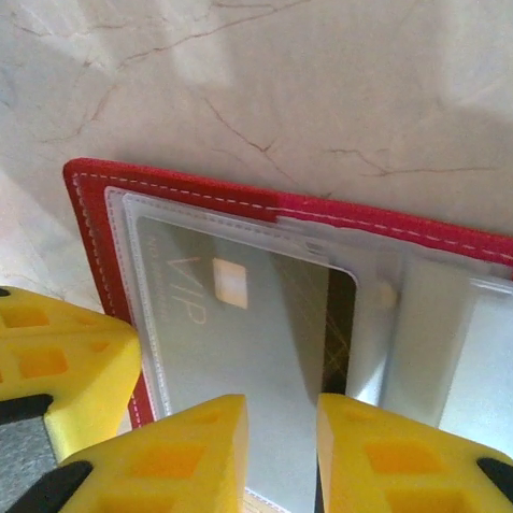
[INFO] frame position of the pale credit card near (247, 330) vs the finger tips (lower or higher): higher
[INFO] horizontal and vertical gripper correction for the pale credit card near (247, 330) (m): 0.008 to the left; 0.013 up
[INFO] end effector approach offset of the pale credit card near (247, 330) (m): 0.014
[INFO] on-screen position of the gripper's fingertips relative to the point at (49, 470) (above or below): above
